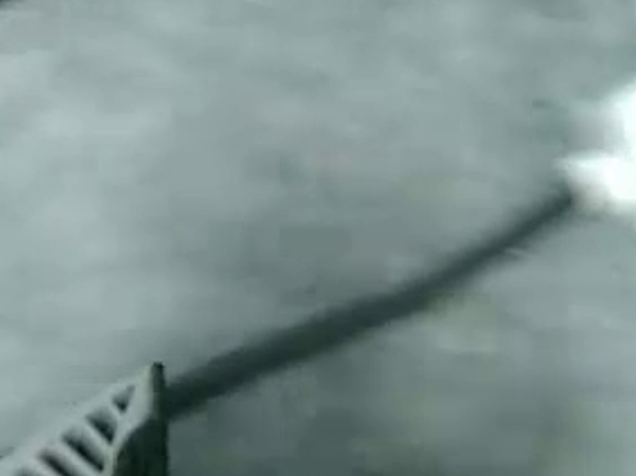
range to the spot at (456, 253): 19 cm
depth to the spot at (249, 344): 17 cm
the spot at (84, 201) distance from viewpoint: 16 cm
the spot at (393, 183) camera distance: 19 cm
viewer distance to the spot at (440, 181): 19 cm
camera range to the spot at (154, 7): 18 cm
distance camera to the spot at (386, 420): 17 cm
